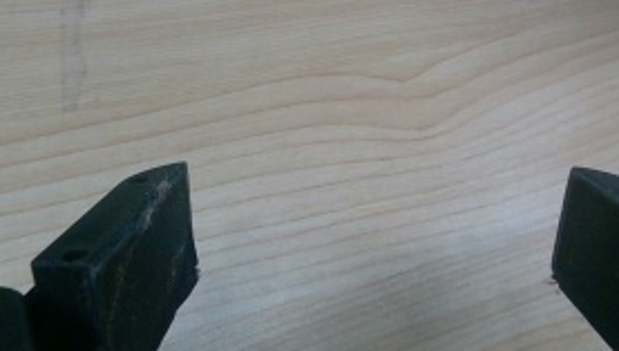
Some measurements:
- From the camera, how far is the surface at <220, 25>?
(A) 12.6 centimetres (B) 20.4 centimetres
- (B)
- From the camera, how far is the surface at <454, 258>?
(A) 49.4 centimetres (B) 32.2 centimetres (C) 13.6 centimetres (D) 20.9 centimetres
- (C)
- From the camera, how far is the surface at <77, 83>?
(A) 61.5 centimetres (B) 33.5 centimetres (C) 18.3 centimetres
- (C)
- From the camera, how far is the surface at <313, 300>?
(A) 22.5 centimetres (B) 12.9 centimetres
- (B)
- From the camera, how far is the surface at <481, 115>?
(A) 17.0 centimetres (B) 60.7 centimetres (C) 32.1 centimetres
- (A)
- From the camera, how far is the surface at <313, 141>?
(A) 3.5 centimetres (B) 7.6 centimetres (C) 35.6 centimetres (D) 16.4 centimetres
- (D)
